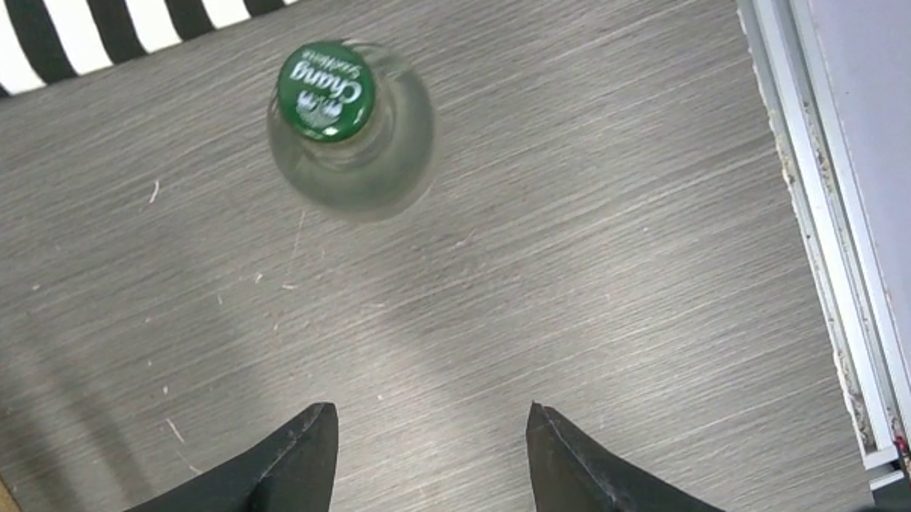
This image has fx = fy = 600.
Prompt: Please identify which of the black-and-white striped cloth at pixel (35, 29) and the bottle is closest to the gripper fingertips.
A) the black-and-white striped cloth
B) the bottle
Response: B

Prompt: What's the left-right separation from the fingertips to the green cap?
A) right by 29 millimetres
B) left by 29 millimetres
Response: B

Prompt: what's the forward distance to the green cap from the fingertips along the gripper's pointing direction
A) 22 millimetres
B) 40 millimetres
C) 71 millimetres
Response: C

